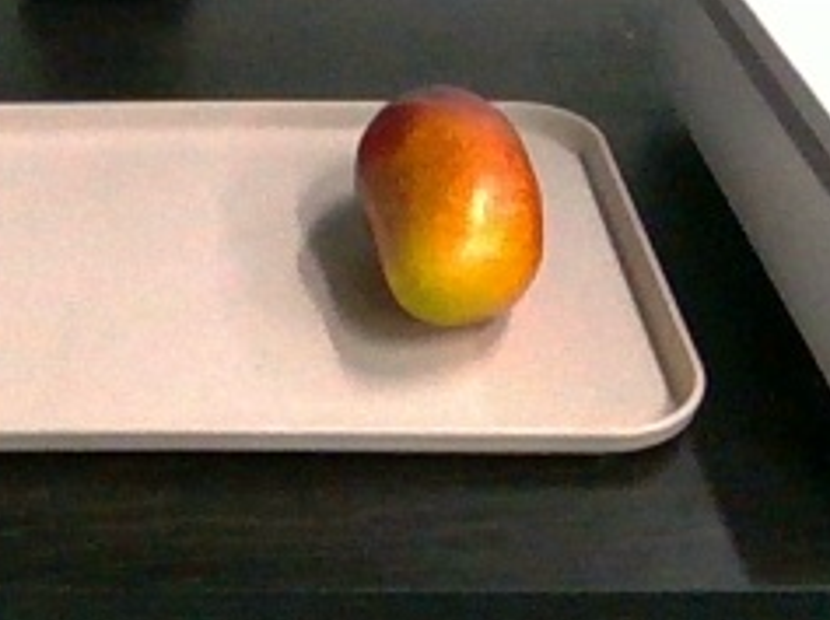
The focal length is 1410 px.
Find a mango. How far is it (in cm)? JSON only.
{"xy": [443, 166], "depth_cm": 46.7}
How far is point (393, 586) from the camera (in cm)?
38.1
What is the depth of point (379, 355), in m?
0.464
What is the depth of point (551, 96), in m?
0.628
